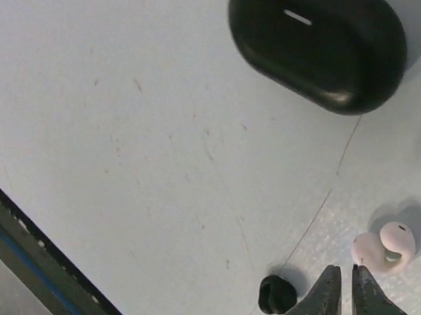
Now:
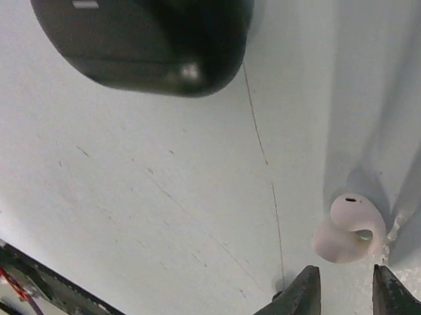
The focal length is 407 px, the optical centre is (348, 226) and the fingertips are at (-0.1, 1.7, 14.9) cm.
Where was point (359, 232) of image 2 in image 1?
[390, 253]
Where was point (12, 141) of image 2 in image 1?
[47, 38]
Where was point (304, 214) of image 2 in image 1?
[344, 222]
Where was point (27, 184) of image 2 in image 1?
[29, 81]
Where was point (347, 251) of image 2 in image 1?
[376, 264]
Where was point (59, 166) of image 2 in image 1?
[92, 84]
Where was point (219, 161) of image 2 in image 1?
[290, 154]
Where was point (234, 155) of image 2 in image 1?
[308, 156]
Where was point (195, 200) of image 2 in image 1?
[237, 173]
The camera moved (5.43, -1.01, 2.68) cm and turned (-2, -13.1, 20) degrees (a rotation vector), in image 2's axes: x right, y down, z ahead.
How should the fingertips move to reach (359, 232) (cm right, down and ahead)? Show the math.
Match in image 1: (390, 253)
Lens distortion: small
Corrected for the turn = (390, 253) rotated by (2, 13.1, -20) degrees = (491, 207)
Shift in x = 491 - 359 = 132 px
Pixels from centre = 491 - 348 = 143 px
Depth = (focal length · move right - pixels from centre · move ahead) / shift = (407 · 5.43 - 143 · 2.68) / 132 = (2210.01 - 383.24) / 132 = 1826.77 / 132 = 13.8 cm
Right of the camera = (x - centre x) · depth / focal length = (359 - 348) · 13.8 / 407 = 0.4 cm
Down from the camera = (y - centre y) · depth / focal length = (232 - 226) · 13.8 / 407 = 0.2 cm
From the fingertips = (right, down, depth) - fingertips = (0.4, 0.2, 13.8) - (-0.1, 1.7, 14.9) = (0.5, -1.5, -1.1) cm
Between the fingers? maybe
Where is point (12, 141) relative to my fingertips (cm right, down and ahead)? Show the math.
Match in image 1: (47, 38)
Lens distortion: small
Corrected for the turn = (47, 38) rotated by (2, 13.1, -20) degrees = (128, 134)
Shift in x = 128 - 12 = 116 px
Pixels from centre = 128 - 348 = -220 px
Depth = (focal length · move right - pixels from centre · move ahead) / shift = (407 · 5.43 - (-220) · 2.68) / 116 = (2210.01 - (-589.6)) / 116 = 2799.61 / 116 = 24.1 cm
Right of the camera ≈ -20.2 cm
Down from the camera ≈ -5.1 cm
From the fingertips = (right, down, depth) - fingertips = (-20.2, -5.1, 24.1) - (-0.1, 1.7, 14.9) = (-20.1, -6.8, 9.2) cm
Between the fingers? no
